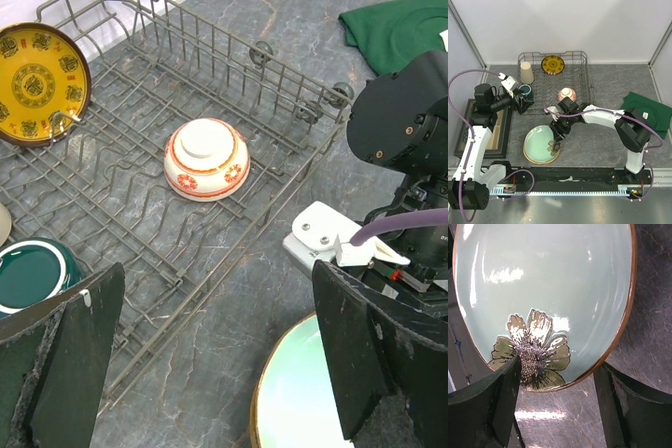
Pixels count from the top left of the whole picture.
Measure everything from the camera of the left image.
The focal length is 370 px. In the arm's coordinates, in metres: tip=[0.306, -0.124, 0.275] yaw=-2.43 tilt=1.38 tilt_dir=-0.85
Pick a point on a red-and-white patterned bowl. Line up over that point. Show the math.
Red-and-white patterned bowl: at (207, 159)
Going straight down, the gripper lands at: (227, 364)
Offset right in the image: about -0.020 m
Offset up in the image: about 0.217 m
Image right, in the arm's axes = (cos(yaw), sin(yaw)) = (cos(-2.43), sin(-2.43)) = (-0.757, -0.653)
Image up, in the arm's axes = (-sin(yaw), cos(yaw)) = (0.653, -0.757)
Move = offset right * image right + offset up * image up = -0.020 * (-0.757, -0.653) + 0.217 * (0.653, -0.757) = (0.157, -0.151) m
Target = tip + move = (0.306, -0.124) + (0.157, -0.151) = (0.463, -0.275) m
Length of the move = sqrt(0.157^2 + (-0.151)^2) = 0.218 m
Lined up already (within 0.02 m)? 0.218 >= 0.02, so no
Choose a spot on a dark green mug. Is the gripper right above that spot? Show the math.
Dark green mug: at (28, 274)
Going straight down, the gripper lands at: (227, 364)
Offset right in the image: about -0.175 m
Offset up in the image: about 0.061 m
Image right, in the arm's axes = (cos(yaw), sin(yaw)) = (cos(-2.43), sin(-2.43)) = (-0.757, -0.653)
Image up, in the arm's axes = (-sin(yaw), cos(yaw)) = (0.653, -0.757)
Move = offset right * image right + offset up * image up = -0.175 * (-0.757, -0.653) + 0.061 * (0.653, -0.757) = (0.172, 0.068) m
Target = tip + move = (0.306, -0.124) + (0.172, 0.068) = (0.478, -0.056) m
Length of the move = sqrt(0.172^2 + 0.068^2) = 0.185 m
Lined up (within 0.02 m)? 0.185 >= 0.02, so no
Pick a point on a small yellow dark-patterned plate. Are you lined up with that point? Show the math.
Small yellow dark-patterned plate: at (30, 83)
Going straight down, the gripper lands at: (227, 364)
Offset right in the image: about -0.243 m
Offset up in the image: about 0.317 m
Image right, in the arm's axes = (cos(yaw), sin(yaw)) = (cos(-2.43), sin(-2.43)) = (-0.757, -0.653)
Image up, in the arm's axes = (-sin(yaw), cos(yaw)) = (0.653, -0.757)
Move = offset right * image right + offset up * image up = -0.243 * (-0.757, -0.653) + 0.317 * (0.653, -0.757) = (0.391, -0.081) m
Target = tip + move = (0.306, -0.124) + (0.391, -0.081) = (0.697, -0.205) m
Length of the move = sqrt(0.391^2 + (-0.081)^2) = 0.399 m
Lined up (within 0.02 m)? 0.399 >= 0.02, so no
